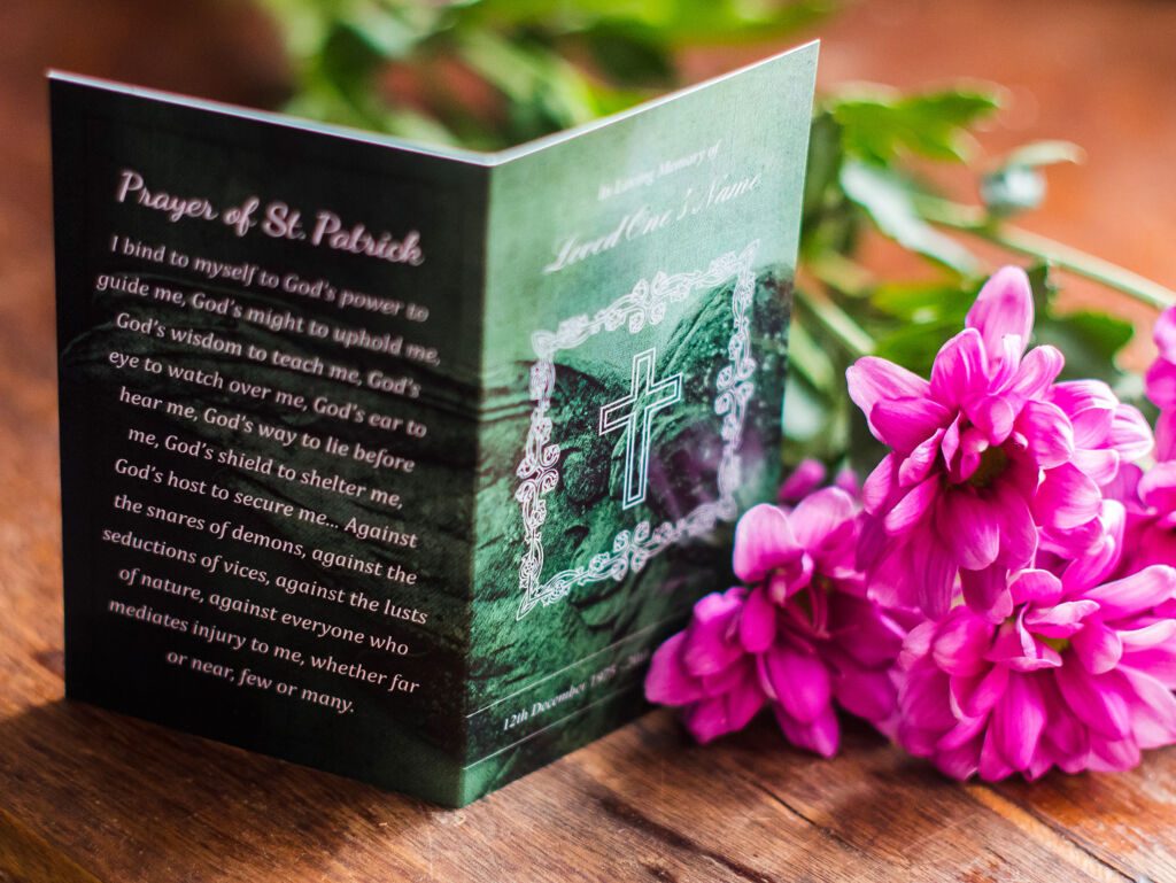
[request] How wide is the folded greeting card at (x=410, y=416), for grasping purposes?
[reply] approximately 111 mm
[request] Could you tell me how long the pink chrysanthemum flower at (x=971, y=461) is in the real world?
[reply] approximately 51 mm
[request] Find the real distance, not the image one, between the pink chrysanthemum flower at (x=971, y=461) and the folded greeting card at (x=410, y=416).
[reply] approximately 78 mm
